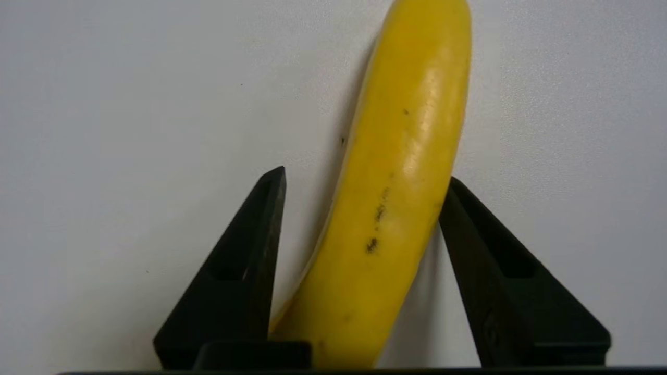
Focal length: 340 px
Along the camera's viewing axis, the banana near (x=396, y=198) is 96 mm out.
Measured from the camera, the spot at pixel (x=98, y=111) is 131 mm away.
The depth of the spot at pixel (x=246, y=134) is 132 mm.
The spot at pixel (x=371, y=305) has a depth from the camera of 95 mm.
